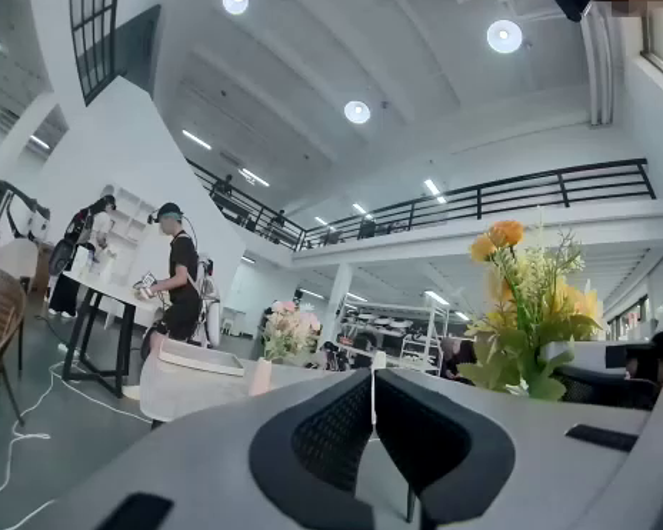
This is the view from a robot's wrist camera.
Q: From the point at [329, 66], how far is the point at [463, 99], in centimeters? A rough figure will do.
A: 293
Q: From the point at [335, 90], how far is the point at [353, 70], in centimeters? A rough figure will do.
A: 72
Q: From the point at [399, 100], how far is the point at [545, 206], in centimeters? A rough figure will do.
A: 378
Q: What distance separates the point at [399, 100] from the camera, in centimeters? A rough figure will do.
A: 395
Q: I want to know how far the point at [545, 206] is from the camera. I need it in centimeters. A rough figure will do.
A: 196
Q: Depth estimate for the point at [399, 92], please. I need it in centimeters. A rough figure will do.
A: 378
